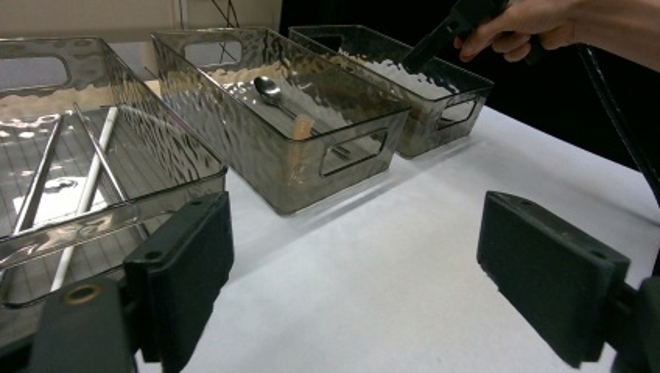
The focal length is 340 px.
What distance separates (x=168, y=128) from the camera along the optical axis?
0.849 feet

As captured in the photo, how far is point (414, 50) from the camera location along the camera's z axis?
41.0 centimetres

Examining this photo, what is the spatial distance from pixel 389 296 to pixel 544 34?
1.048ft

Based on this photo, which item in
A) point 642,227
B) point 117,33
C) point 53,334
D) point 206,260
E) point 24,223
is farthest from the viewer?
point 117,33

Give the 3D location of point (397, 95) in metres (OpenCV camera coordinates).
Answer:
(0.076, -0.103, 0.378)

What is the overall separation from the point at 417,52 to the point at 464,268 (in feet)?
0.866

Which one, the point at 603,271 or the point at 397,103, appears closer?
the point at 603,271

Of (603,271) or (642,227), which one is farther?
(642,227)

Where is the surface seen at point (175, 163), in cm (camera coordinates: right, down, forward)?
(-12.6, -1.9, 27.5)

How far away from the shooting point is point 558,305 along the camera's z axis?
0.073 metres

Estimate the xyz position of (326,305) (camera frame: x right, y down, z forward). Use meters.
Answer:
(-0.003, 0.081, 0.230)

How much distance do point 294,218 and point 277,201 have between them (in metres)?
0.022

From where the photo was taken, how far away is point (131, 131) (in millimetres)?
342

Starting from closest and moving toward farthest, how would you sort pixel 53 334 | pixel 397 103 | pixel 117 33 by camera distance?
pixel 53 334
pixel 397 103
pixel 117 33

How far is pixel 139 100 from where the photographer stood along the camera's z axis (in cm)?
29.3

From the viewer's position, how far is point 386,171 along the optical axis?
0.373 m

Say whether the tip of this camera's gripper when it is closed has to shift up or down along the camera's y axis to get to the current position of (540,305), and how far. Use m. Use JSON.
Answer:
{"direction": "down", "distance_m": 0.020}

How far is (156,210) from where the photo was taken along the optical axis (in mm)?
182

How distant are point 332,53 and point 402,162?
169 mm

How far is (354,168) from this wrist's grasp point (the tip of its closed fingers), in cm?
21.0

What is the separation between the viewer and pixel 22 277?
20.5 centimetres

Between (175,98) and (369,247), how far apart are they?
0.274 m

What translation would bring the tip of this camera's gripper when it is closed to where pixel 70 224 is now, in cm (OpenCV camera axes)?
(-12.9, 1.0, 4.1)

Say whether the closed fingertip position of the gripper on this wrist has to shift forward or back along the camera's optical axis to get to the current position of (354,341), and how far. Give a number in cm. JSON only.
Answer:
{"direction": "forward", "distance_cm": 10.0}

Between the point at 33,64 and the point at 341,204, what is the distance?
1.116 feet

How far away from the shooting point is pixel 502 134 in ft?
1.661

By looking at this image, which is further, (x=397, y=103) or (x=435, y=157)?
(x=435, y=157)
